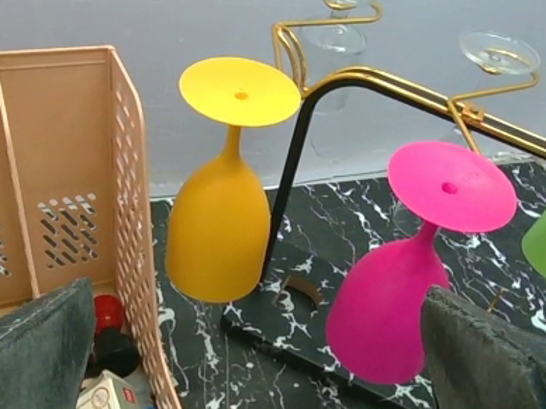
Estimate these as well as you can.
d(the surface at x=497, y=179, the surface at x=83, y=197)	330 mm
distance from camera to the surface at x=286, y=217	713 mm
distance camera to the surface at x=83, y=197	474 mm
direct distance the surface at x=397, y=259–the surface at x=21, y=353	290 mm
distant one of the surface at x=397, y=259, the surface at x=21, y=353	the surface at x=397, y=259
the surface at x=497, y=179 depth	329 mm
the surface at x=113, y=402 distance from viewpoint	411 mm
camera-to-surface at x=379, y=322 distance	371 mm
